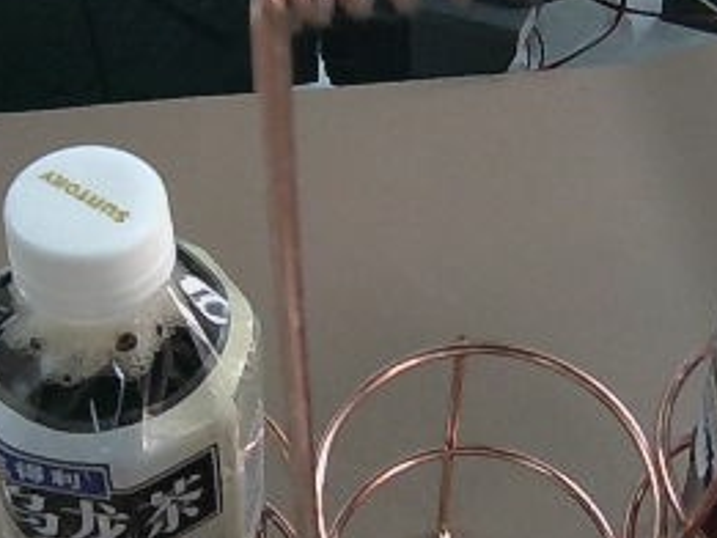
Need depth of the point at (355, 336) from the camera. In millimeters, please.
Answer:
Roughly 473 mm.
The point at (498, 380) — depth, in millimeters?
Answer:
Roughly 461 mm.
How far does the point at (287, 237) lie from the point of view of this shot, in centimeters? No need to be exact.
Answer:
Roughly 14 cm.
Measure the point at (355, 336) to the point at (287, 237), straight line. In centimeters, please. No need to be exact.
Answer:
Roughly 33 cm.
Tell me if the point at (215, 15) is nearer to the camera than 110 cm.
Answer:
Yes.
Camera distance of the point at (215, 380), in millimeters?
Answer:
Roughly 254 mm.
